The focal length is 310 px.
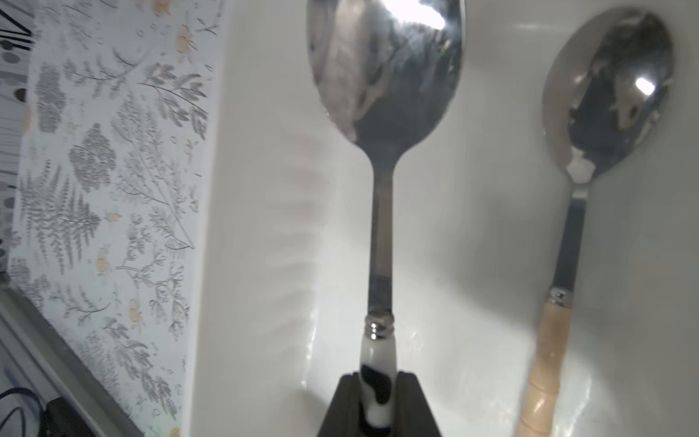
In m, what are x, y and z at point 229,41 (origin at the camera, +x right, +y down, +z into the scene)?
(-0.041, -0.057, 0.110)

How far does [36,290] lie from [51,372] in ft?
0.27

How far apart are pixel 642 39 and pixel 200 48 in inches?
9.25

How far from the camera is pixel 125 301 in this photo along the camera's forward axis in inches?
10.91

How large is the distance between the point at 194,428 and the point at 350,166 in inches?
4.94

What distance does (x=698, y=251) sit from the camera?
9.4 centimetres

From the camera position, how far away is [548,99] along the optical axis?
0.354ft

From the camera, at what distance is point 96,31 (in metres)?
0.28

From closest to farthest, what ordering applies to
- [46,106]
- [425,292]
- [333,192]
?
[425,292] < [333,192] < [46,106]

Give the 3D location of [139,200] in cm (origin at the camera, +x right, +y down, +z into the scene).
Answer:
(-16.4, -1.3, 25.8)

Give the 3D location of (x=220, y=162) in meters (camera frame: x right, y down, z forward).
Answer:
(-0.047, -0.019, 0.118)

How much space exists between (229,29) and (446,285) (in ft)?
0.41

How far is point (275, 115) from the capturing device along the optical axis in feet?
0.43

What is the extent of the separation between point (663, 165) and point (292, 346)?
0.592ft

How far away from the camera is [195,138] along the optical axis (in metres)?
0.22

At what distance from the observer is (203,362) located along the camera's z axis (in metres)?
0.13

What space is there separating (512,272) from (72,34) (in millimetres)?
396

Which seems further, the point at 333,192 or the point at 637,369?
the point at 333,192

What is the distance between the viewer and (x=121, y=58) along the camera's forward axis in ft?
0.85

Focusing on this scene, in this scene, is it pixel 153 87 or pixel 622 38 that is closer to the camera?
pixel 622 38

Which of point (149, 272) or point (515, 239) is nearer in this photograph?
point (515, 239)

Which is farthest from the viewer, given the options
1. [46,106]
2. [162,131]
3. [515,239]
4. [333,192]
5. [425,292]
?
[46,106]

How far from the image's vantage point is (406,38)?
0.259 ft
